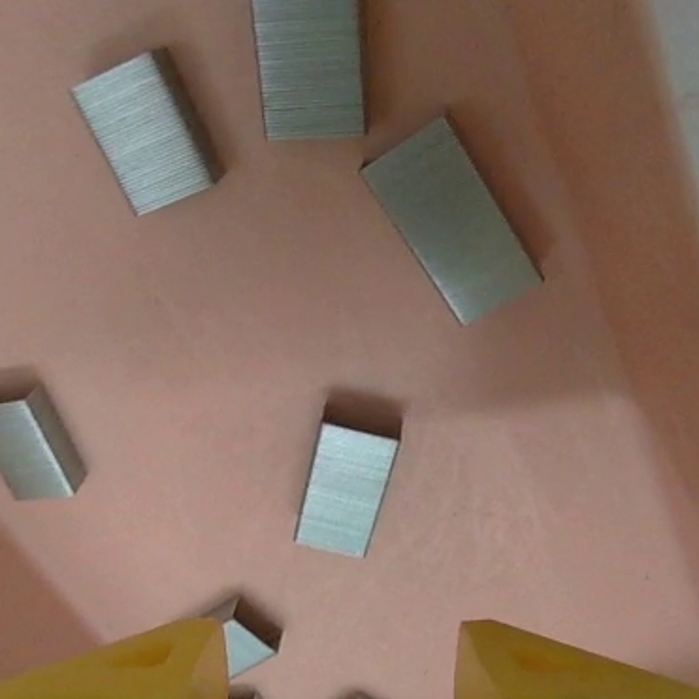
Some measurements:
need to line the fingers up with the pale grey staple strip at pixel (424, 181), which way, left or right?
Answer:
Right
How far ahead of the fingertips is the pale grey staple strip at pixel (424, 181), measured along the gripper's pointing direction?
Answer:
2.5 cm
